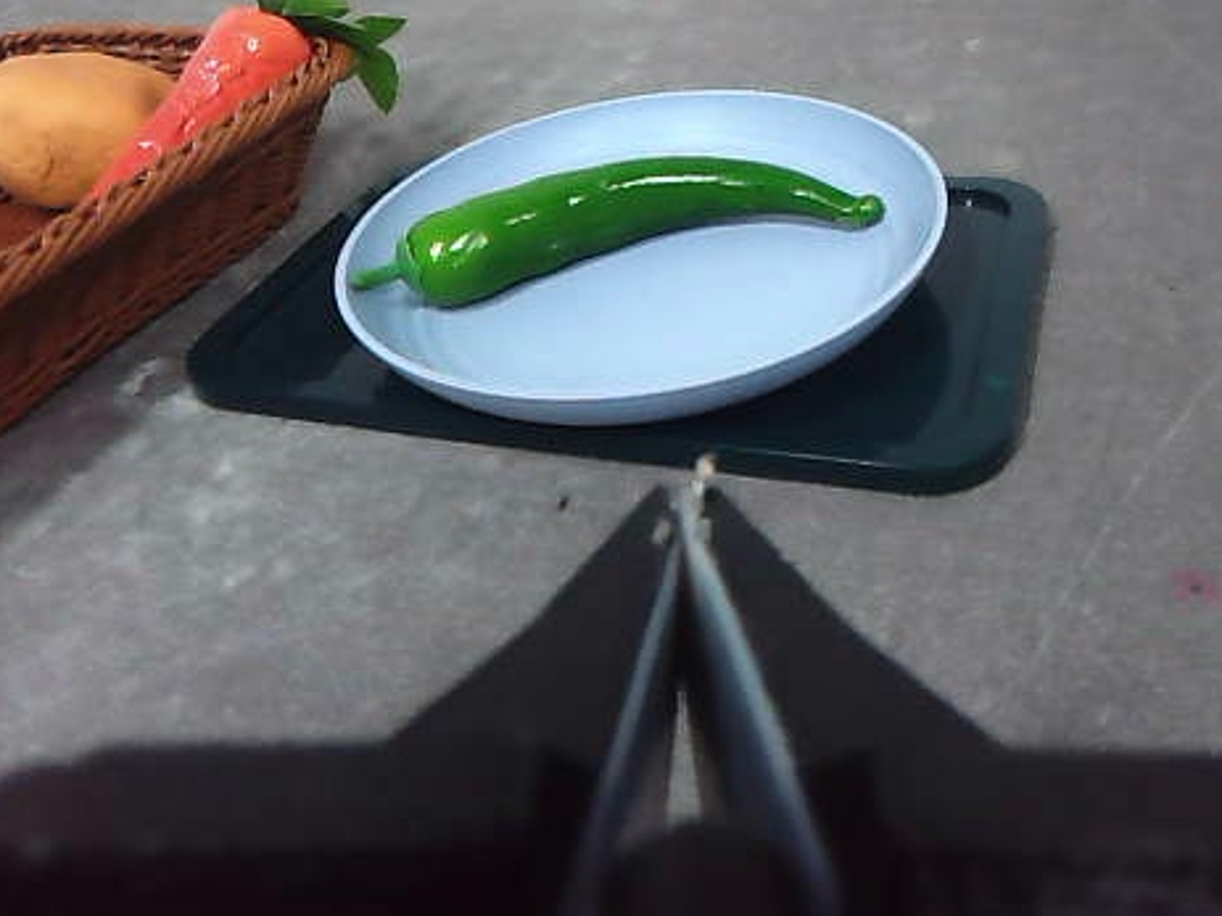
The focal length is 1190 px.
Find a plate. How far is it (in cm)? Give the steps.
Position in the image: (700, 318)
Opposite edges: (340, 305), (945, 212)
Apparent size = sqrt((945 - 340)**2 + (305 - 212)**2) = 612 px
True size ~ 18.8 cm
Depth = focal length * true size / apparent size = 1190 * 18.8 / 612 = 36.6 cm
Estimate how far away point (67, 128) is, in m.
0.44
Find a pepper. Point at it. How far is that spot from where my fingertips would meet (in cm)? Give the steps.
Where the fingertips would meet: at (693, 572), depth ~ 12.3 cm
Pepper: at (465, 252), depth ~ 38.6 cm
Ahead = object depth - fingertip depth = 38.6 - 12.3 = 26.3 cm
Right of the fingertips ~ -7.2 cm
Down from the fingertips ~ -4.1 cm
Distance = sqrt(ahead**2 + right**2 + down**2) = sqrt(26.3**2 + (-7.2)**2 + (-4.1)**2) = 27.6 cm
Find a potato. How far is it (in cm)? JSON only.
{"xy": [43, 120], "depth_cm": 44.3}
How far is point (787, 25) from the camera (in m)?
0.61
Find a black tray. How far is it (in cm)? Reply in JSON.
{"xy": [917, 410], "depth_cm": 32.8}
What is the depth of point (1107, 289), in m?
0.38
